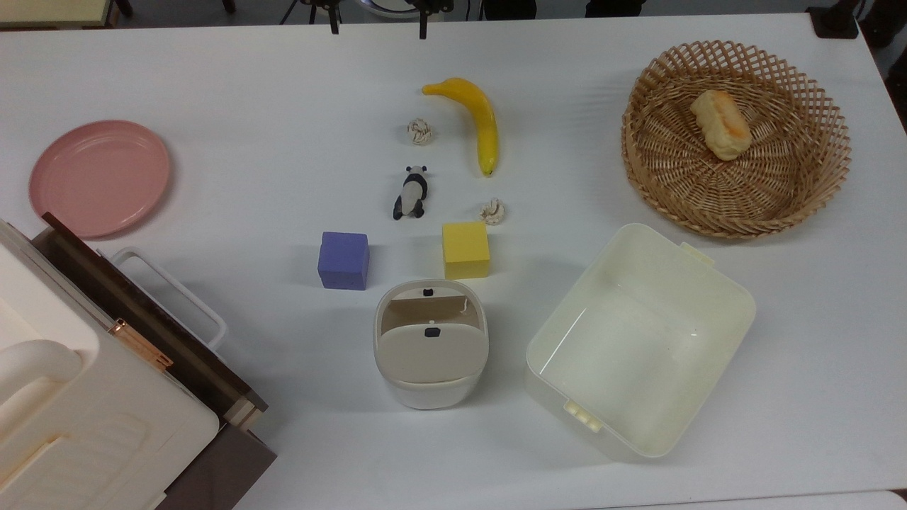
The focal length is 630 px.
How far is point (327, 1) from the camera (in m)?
0.627
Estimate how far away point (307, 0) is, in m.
0.624
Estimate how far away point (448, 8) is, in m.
0.633
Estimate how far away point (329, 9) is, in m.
0.639
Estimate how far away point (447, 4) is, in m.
0.628
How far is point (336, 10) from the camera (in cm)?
66.0
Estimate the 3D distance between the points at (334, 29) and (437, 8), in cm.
11.3
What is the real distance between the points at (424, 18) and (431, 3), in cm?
1.9
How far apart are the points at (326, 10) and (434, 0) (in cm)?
11.2
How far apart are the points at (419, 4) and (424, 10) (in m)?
0.009
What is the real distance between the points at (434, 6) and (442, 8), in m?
0.011
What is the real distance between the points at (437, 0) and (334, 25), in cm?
11.6
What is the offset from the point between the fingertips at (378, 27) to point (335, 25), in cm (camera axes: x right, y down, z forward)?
-4.3, 0.3, -1.7
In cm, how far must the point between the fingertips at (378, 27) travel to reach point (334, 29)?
4.7
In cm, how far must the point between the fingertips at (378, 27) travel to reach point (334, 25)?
4.8
